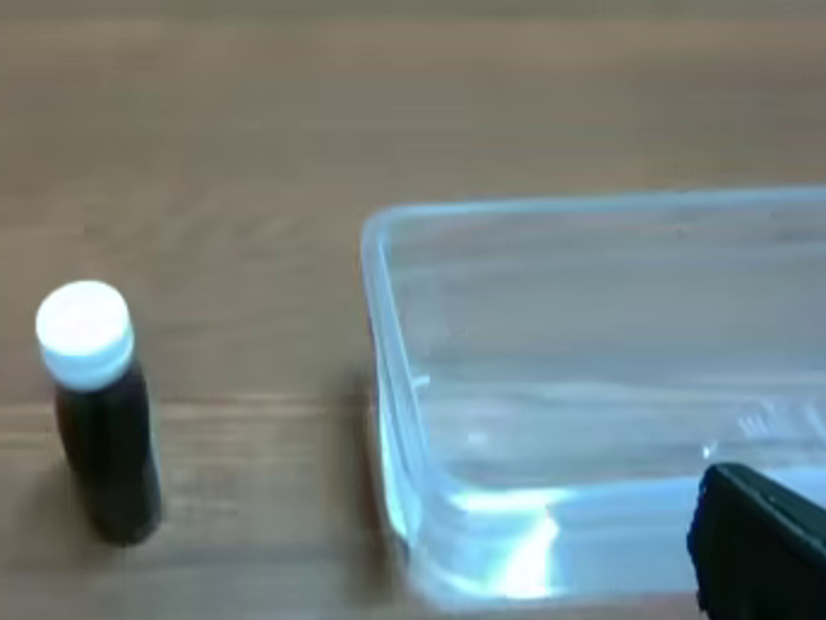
Query: Judging by the image, how wide do you think the white cap at (82, 316) is in centimetres?
Result: Around 2.9 centimeters across.
Query: Tell me how far into the scene the white cap at (82, 316) sits, measured from the camera. (Unit: centimetres)
Result: Depth: 26.1 centimeters.
